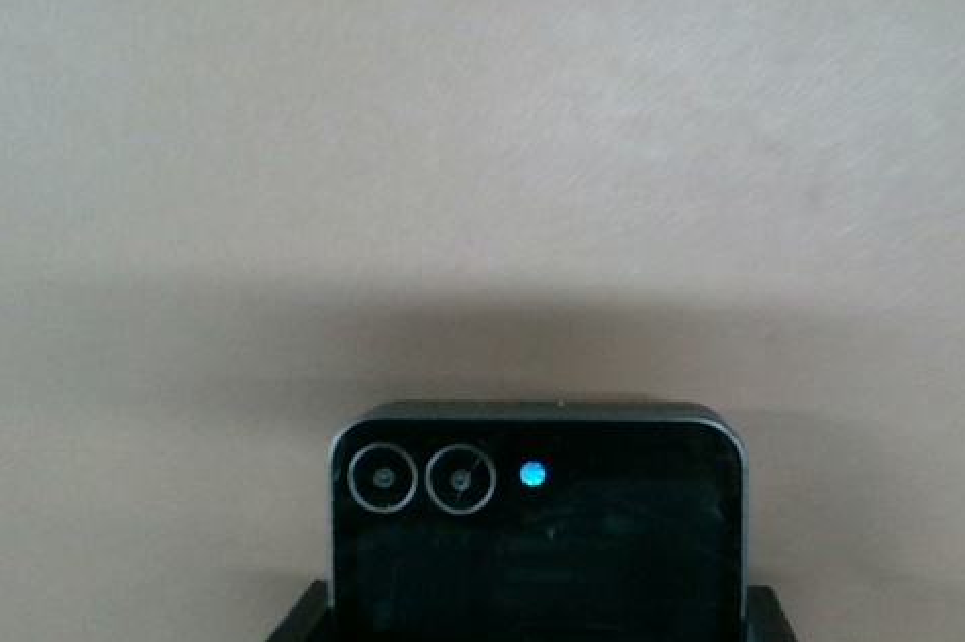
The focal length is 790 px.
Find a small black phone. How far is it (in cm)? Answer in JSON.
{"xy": [537, 559], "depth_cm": 13.3}
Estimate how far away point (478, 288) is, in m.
0.17
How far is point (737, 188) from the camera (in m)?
0.17
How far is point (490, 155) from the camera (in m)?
0.17
